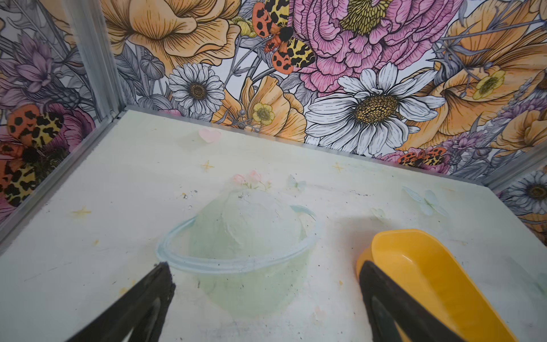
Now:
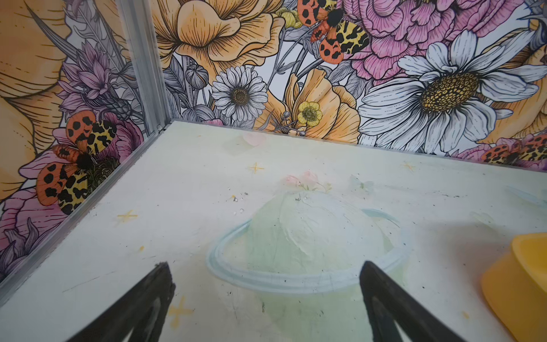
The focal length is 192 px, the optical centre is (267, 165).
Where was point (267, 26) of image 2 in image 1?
[223, 31]
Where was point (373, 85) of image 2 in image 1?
[317, 96]
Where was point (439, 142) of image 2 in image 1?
[367, 146]
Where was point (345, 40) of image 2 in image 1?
[295, 55]
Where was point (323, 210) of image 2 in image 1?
[260, 206]
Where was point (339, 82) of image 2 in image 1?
[289, 90]
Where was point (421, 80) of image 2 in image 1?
[356, 97]
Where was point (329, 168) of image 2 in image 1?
[272, 167]
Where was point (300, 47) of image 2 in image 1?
[255, 55]
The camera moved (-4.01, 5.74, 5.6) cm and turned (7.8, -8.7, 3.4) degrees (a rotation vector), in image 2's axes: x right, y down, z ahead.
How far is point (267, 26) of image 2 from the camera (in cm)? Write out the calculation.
In image 1: (223, 31)
Lens distortion: small, but non-square pixels can throw off triangulation
Depth: about 37.4 cm
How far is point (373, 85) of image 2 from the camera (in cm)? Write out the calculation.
In image 1: (317, 96)
Lens distortion: small, but non-square pixels can throw off triangulation
Depth: about 41.8 cm
